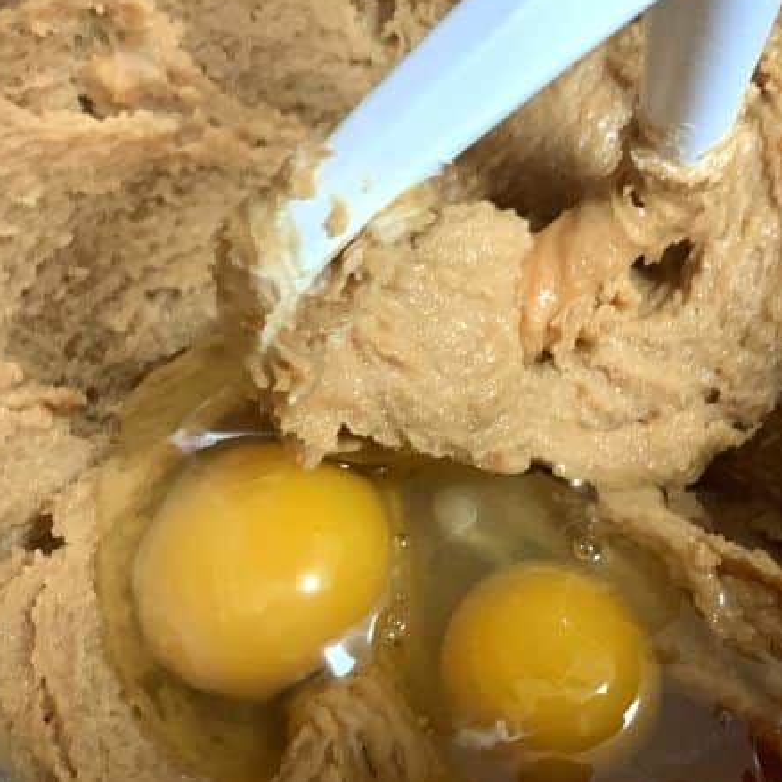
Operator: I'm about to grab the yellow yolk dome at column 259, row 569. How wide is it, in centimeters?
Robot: 3.9 centimeters
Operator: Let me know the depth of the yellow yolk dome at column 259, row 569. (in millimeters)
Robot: 278 millimeters
